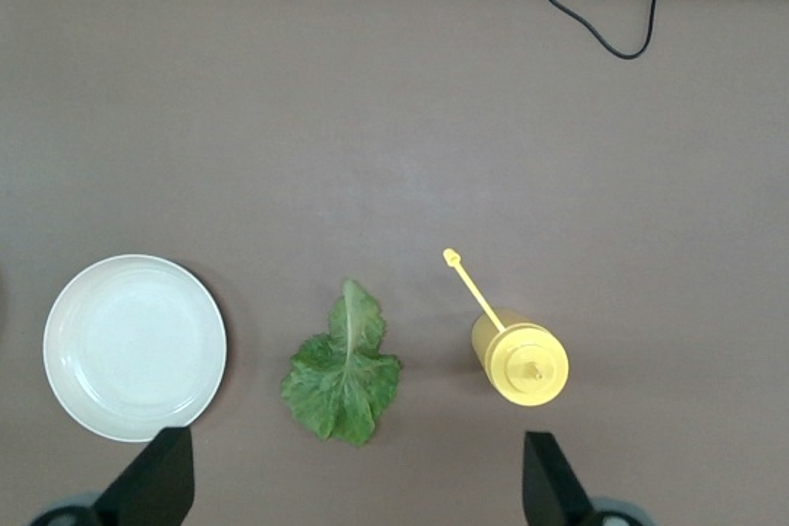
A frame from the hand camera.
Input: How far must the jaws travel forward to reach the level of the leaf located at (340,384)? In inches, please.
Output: approximately 16.0 in
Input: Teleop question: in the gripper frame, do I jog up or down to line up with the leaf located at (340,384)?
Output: down
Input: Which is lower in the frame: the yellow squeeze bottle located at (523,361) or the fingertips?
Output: the fingertips
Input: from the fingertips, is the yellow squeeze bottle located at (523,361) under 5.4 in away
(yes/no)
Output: no
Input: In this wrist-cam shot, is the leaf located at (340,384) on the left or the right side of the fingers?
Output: left
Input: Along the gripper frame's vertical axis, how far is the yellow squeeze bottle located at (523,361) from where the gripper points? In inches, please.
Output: 2.5 in down
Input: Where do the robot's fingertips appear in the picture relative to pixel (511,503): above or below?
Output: above
